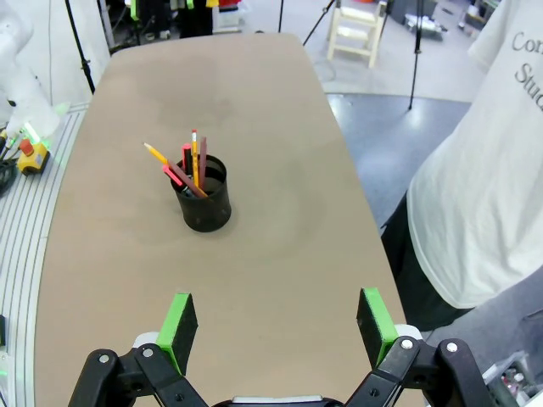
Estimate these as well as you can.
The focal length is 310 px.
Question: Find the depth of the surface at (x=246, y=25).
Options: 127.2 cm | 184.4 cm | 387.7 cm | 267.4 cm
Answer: 267.4 cm

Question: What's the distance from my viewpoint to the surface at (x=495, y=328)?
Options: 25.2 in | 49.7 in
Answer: 49.7 in

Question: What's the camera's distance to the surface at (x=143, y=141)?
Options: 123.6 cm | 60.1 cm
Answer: 60.1 cm

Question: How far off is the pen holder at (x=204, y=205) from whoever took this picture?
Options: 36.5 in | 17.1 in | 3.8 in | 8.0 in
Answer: 17.1 in

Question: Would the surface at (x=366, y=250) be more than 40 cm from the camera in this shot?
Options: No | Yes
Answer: Yes

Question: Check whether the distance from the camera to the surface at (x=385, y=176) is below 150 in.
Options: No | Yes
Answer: Yes

